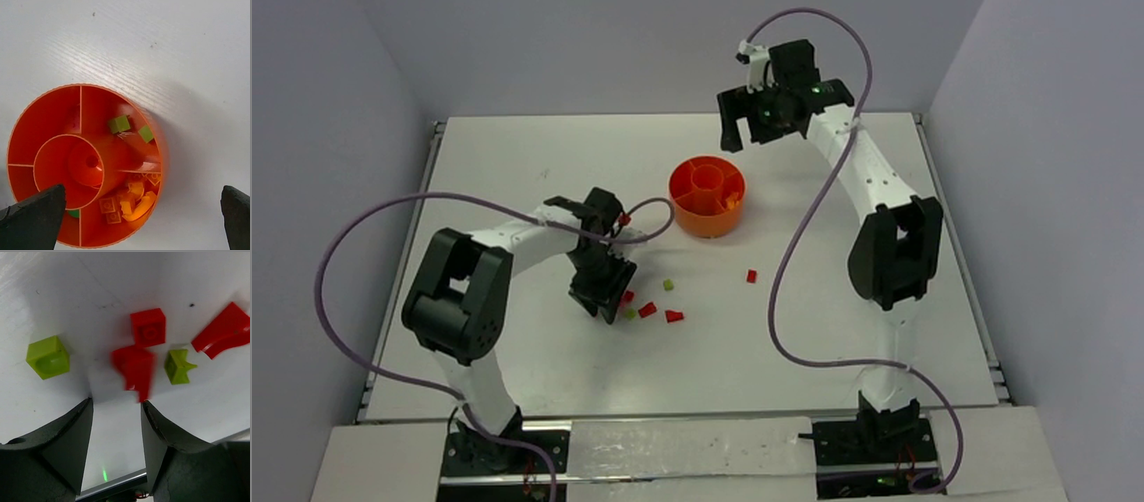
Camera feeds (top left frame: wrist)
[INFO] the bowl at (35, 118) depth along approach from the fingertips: 11.6 centimetres
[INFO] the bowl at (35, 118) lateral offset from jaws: left by 10.8 centimetres
